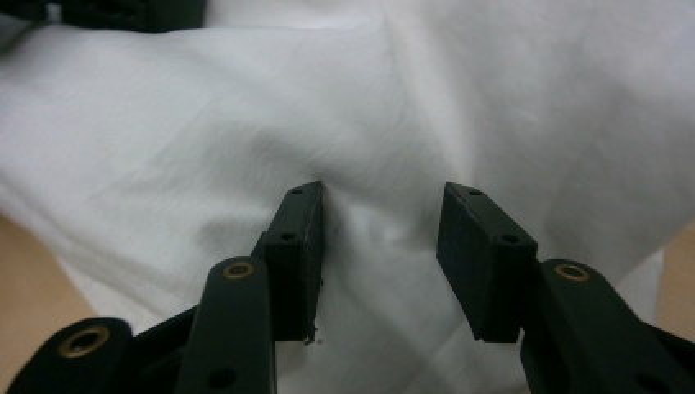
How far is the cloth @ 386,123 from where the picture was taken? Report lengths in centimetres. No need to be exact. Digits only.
11
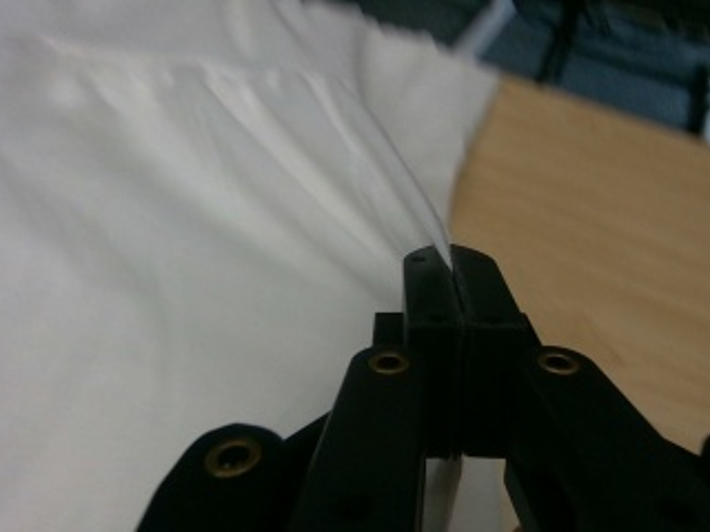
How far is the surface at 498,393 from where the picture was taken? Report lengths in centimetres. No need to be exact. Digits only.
7
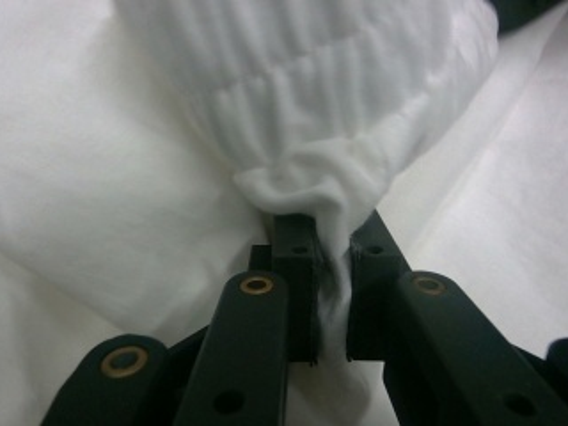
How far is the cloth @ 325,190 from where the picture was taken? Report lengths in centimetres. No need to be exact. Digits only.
9
